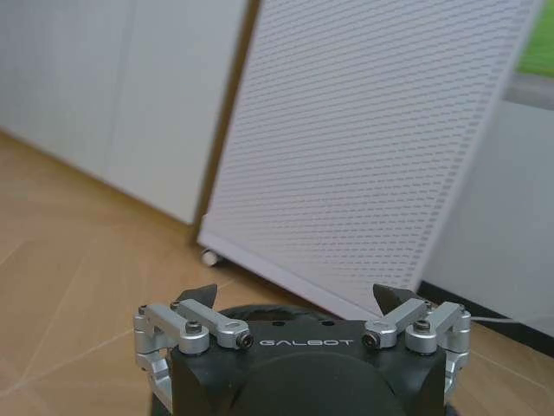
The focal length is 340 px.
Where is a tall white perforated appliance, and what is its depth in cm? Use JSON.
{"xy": [366, 100], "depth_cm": 71.1}
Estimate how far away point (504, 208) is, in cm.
106.3
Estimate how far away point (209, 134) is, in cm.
92.8
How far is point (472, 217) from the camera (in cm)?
110.7
